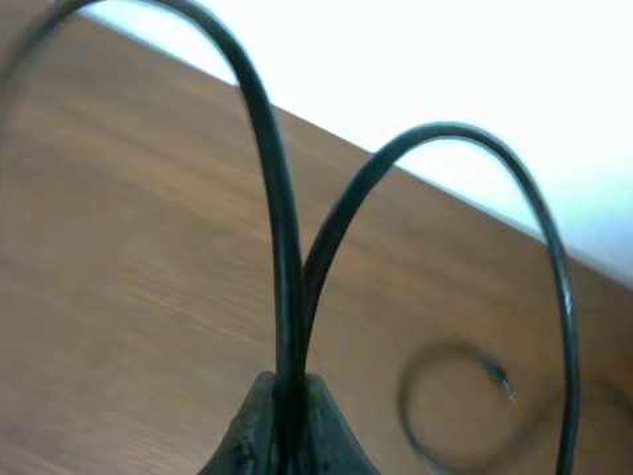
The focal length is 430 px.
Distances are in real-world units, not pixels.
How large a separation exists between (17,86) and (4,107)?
0.026m

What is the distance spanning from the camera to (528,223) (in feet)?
1.666

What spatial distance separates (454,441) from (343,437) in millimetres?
413

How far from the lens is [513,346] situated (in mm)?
473

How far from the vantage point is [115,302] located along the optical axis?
36.4 cm

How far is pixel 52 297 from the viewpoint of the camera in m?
0.350

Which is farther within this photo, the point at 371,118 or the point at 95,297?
the point at 371,118

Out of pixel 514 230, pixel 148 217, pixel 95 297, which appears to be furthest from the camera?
pixel 514 230

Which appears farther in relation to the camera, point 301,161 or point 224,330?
point 301,161

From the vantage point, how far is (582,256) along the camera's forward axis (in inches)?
20.67

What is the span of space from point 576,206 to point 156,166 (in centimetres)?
42.5

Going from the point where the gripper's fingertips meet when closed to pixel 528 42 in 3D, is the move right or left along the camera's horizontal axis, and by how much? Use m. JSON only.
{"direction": "right", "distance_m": 0.156}

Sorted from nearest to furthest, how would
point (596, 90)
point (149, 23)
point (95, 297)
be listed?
point (596, 90) → point (95, 297) → point (149, 23)

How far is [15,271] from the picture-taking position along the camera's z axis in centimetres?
34.7

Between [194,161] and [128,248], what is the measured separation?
0.108m

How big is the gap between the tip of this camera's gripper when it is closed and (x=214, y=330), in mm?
305

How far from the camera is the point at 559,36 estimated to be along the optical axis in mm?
299

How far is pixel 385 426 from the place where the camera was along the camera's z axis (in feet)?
1.326

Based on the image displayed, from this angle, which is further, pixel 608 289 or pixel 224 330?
pixel 608 289

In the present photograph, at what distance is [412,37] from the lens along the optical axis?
1.112 feet

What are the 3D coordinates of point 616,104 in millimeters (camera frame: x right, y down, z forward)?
(225, -100, 331)

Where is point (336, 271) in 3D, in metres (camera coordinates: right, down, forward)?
(0.020, 0.034, 0.436)

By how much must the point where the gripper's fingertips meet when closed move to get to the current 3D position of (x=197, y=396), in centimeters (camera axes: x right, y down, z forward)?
(-9.7, 10.2, 26.8)

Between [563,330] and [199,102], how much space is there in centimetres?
47.6

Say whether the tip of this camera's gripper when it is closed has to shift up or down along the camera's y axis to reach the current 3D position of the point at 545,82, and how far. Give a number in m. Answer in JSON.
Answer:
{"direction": "up", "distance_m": 0.153}

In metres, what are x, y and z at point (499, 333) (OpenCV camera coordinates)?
(0.196, 0.103, 0.472)

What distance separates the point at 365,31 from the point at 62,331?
35.3cm
